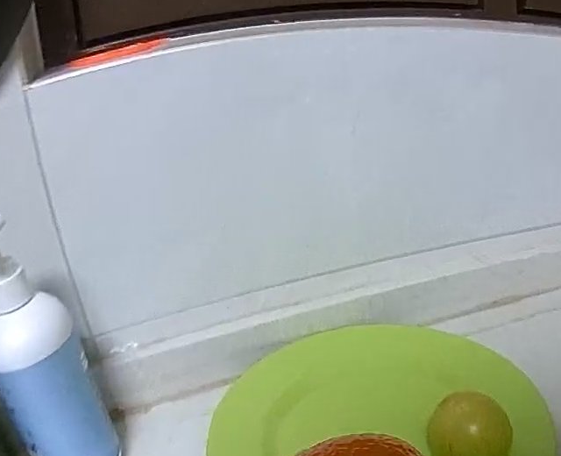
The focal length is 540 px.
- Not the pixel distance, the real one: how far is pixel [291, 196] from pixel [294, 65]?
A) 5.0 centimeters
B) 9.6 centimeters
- B
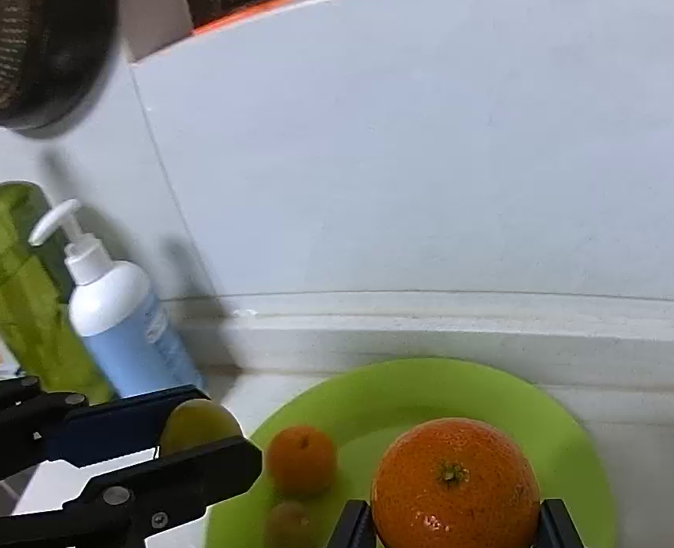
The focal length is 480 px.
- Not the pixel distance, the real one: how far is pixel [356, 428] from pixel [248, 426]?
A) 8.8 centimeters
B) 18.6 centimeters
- A
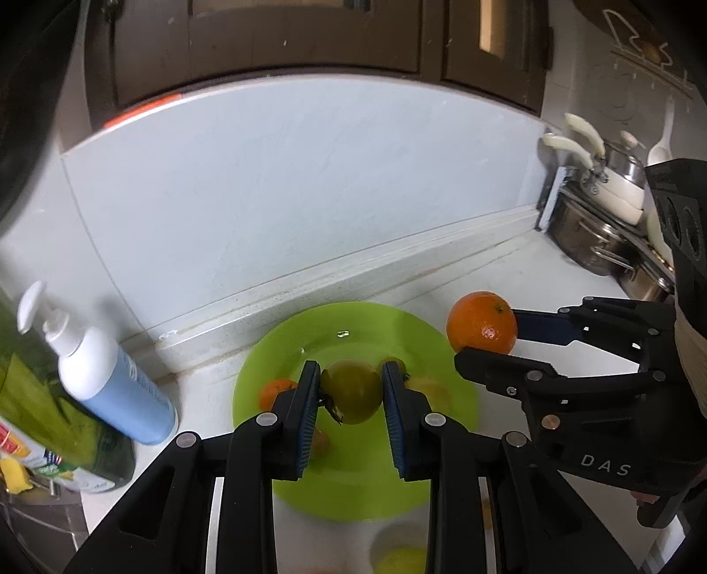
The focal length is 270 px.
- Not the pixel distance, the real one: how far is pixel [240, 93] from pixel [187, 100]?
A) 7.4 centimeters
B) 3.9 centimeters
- B
